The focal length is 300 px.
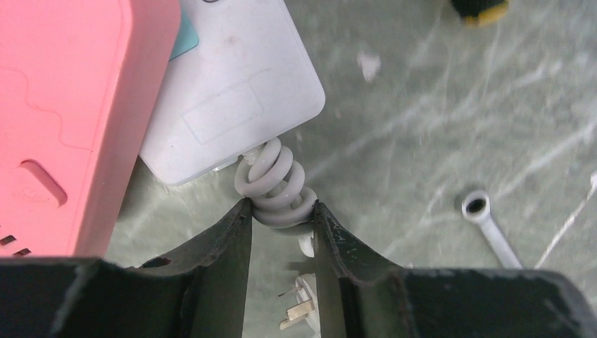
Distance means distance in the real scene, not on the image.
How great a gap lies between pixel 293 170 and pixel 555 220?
7.60 inches

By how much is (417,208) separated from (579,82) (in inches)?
4.41

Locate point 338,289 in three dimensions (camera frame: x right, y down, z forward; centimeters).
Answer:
(0.9, 2.5, 6.4)

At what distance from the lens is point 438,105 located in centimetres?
16.1

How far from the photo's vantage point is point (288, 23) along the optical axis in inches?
4.47

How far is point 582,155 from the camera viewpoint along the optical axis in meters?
0.188

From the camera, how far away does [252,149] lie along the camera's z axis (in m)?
0.135

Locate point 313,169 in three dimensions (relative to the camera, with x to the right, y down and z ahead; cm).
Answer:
(0.9, -0.1, 16.6)

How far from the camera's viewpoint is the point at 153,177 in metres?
0.156

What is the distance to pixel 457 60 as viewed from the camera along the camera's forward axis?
15.3 centimetres

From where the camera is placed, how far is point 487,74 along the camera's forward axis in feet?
0.519

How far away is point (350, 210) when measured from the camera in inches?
7.09

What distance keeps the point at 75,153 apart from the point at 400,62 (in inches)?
5.51

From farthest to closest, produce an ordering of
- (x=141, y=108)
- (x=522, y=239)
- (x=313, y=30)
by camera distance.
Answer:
(x=522, y=239) > (x=313, y=30) > (x=141, y=108)

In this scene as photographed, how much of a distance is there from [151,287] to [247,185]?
9.4cm

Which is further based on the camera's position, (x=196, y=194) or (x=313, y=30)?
(x=196, y=194)

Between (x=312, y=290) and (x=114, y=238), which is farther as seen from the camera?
(x=312, y=290)
